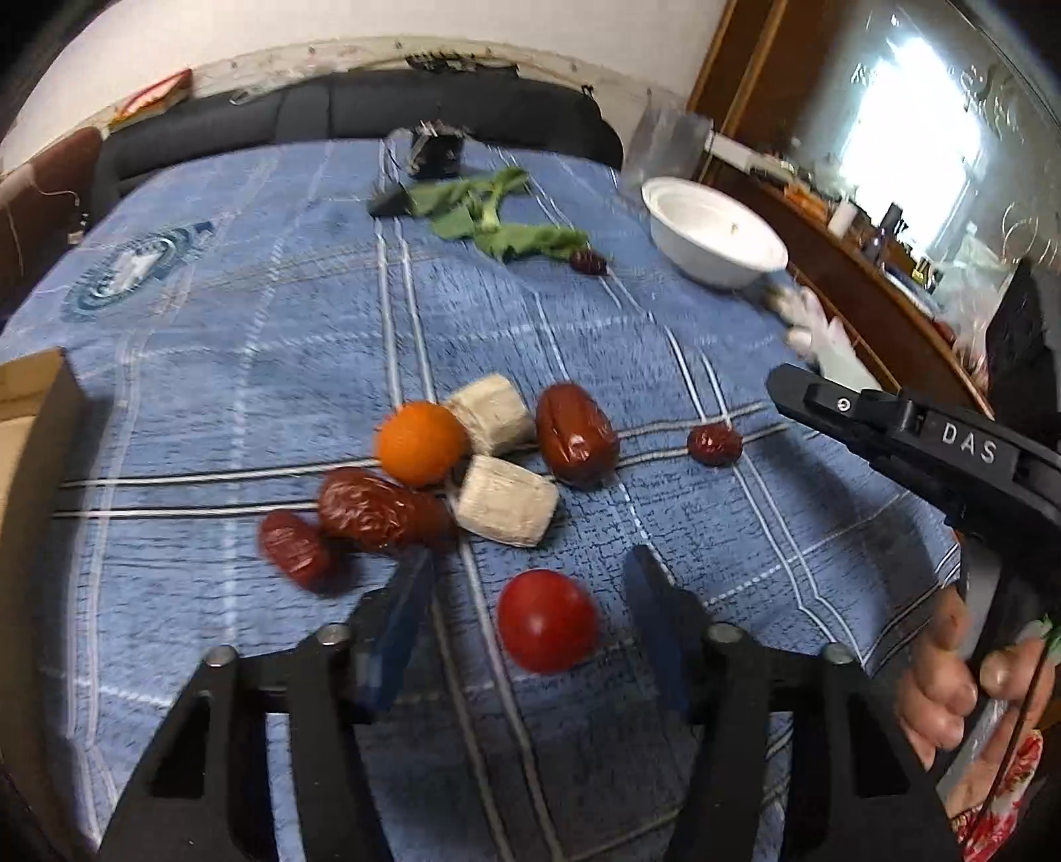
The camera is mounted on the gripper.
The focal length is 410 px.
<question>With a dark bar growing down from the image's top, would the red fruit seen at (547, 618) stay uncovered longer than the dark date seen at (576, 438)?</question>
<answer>Yes.</answer>
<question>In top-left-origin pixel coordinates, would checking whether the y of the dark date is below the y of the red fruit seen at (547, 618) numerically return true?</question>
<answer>Yes.</answer>
